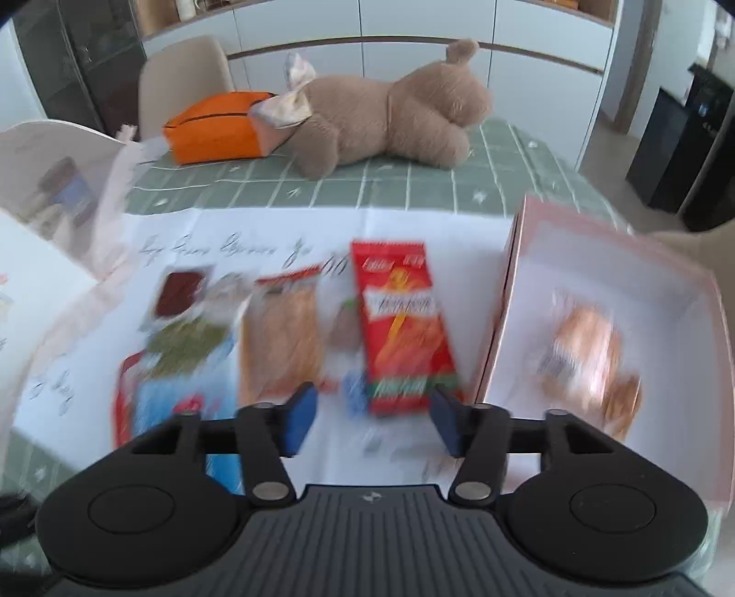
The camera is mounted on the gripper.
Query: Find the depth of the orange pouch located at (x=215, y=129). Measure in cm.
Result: 36.2 cm
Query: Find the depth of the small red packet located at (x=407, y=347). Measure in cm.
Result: 22.9 cm
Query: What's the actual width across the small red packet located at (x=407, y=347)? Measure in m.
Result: 0.057 m
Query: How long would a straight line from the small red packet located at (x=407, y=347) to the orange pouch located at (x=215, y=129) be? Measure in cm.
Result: 36.3 cm
